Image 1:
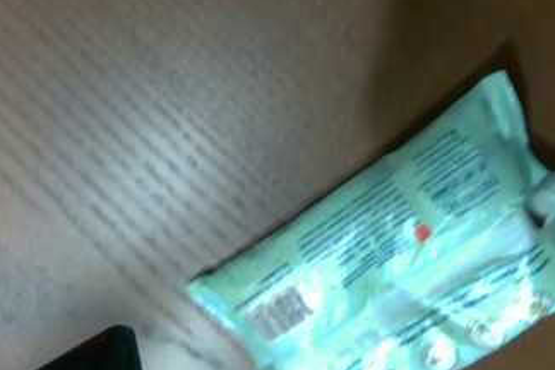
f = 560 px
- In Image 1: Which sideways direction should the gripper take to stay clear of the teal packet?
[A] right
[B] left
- [B]
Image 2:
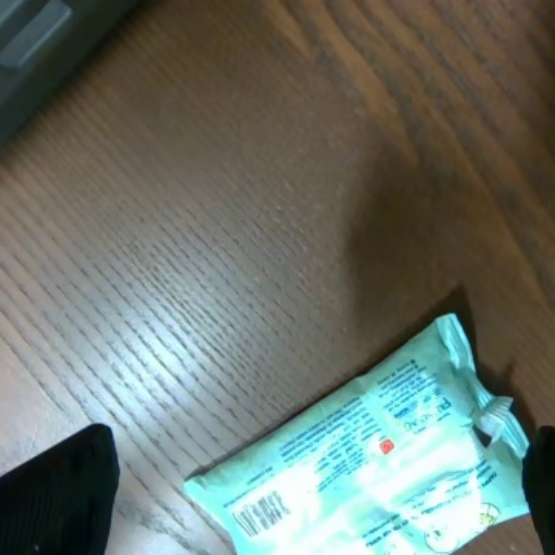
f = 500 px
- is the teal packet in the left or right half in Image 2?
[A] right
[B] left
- [A]
